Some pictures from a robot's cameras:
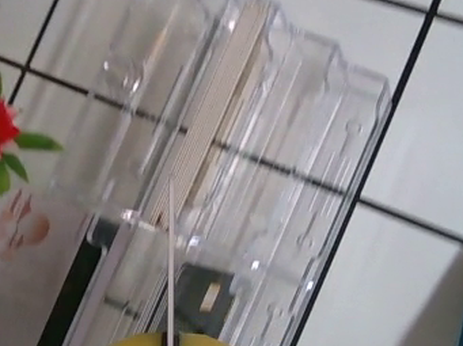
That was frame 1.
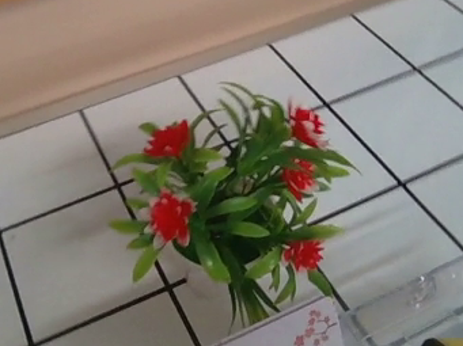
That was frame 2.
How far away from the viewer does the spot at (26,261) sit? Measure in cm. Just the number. 38.2
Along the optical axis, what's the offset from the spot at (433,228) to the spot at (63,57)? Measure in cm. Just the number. 6.5
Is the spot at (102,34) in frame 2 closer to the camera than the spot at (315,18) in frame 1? No.
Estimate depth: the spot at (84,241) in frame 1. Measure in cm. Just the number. 19.8
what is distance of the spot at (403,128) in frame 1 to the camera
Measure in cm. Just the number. 27.2
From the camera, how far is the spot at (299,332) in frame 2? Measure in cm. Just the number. 24.6
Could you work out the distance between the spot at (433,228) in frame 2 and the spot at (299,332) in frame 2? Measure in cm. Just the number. 20.4
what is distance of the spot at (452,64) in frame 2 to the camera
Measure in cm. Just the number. 52.8
